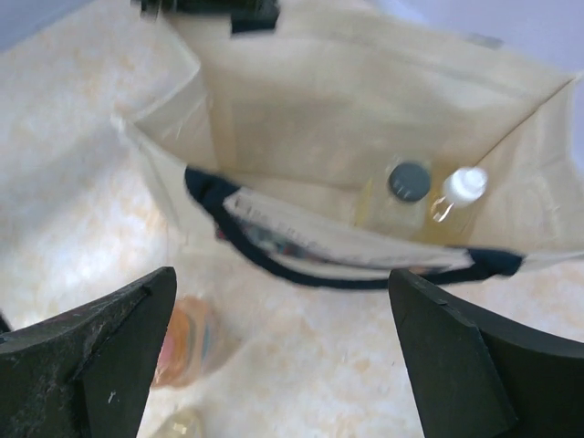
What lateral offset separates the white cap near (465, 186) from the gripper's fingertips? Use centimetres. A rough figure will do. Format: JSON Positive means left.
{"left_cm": -16}

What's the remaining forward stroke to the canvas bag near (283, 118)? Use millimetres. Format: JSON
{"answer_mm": 241}

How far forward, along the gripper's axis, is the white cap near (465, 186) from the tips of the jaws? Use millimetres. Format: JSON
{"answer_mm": 143}

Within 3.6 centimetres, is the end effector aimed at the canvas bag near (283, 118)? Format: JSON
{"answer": false}

